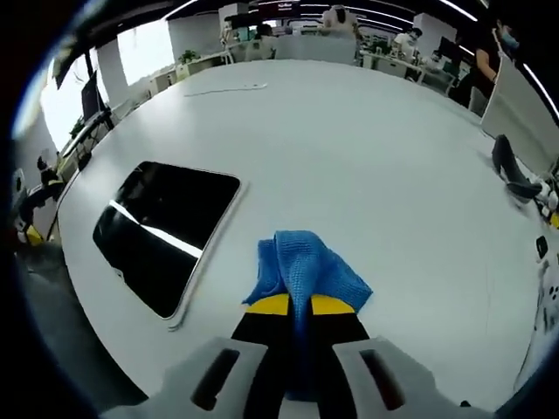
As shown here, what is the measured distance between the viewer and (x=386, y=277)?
0.432 feet

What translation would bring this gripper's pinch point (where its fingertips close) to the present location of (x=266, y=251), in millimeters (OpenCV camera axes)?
(-28, -27, 1)

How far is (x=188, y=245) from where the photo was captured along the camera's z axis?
0.147 meters

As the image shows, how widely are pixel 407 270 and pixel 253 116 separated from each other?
1.049ft

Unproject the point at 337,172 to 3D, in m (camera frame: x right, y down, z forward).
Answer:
(0.054, -0.046, 0.201)

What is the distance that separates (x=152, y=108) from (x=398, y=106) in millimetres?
795

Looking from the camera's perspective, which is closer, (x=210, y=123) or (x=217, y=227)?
(x=217, y=227)

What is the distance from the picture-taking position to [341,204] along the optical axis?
175 mm

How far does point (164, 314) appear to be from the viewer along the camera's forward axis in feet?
0.360

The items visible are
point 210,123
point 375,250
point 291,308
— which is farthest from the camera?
point 210,123

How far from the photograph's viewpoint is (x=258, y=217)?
0.169 metres

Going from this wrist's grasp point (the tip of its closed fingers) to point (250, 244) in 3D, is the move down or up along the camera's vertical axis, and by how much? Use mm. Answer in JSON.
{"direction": "up", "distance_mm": 28}

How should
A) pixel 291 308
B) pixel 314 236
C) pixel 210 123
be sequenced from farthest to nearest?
pixel 210 123 → pixel 314 236 → pixel 291 308

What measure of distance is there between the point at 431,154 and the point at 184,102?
2.029 ft

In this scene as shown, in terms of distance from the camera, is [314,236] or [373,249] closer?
[314,236]

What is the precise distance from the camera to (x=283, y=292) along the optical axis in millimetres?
107

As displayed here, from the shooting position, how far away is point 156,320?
11.0 centimetres

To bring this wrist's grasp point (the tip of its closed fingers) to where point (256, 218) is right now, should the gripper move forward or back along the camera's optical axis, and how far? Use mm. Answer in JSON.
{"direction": "forward", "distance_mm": 41}

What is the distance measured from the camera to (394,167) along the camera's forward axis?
208mm

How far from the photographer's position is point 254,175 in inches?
7.88

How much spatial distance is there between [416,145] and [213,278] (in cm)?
34.4

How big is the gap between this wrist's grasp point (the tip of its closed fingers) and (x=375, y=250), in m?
0.070

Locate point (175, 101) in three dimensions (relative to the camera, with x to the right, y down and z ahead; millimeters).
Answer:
(-369, -360, 430)

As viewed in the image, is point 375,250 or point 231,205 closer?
point 375,250

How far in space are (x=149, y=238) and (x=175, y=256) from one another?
0.151 feet

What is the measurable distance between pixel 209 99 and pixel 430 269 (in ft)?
1.823

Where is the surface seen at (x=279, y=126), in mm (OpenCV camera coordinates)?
(-15, -135, 265)
